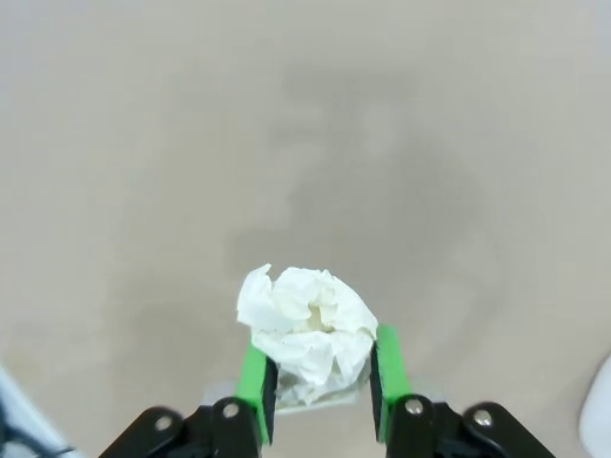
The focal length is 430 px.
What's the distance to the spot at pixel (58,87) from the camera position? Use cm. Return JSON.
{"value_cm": 26.8}
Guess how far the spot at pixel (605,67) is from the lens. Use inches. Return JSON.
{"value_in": 9.6}
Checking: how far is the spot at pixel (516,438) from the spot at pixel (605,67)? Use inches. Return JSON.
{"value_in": 11.4}
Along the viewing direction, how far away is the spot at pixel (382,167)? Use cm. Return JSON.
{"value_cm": 26.8}
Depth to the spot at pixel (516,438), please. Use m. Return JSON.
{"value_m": 0.082}
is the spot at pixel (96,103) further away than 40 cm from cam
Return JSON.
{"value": false}
